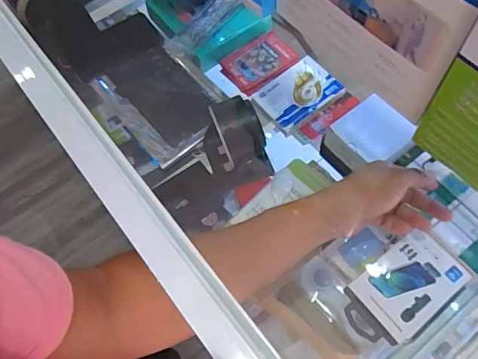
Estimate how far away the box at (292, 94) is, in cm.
67.6
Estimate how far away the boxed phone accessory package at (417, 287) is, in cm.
50.4
